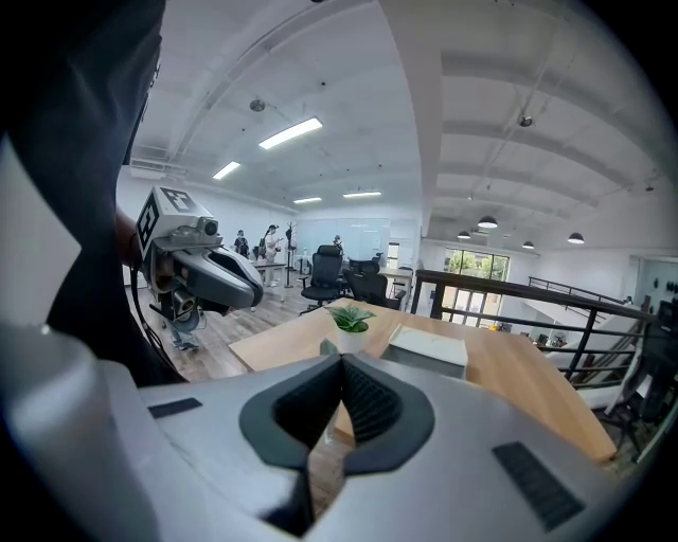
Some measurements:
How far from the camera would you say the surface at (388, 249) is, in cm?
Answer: Approximately 524.5 cm.
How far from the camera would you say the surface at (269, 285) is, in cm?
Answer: Approximately 398.8 cm.
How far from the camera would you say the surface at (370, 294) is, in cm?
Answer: Approximately 170.8 cm.
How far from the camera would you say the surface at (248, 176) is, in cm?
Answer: Approximately 424.9 cm.
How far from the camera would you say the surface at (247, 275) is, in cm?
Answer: Approximately 16.6 cm.
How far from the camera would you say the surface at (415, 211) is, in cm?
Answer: Approximately 487.3 cm.
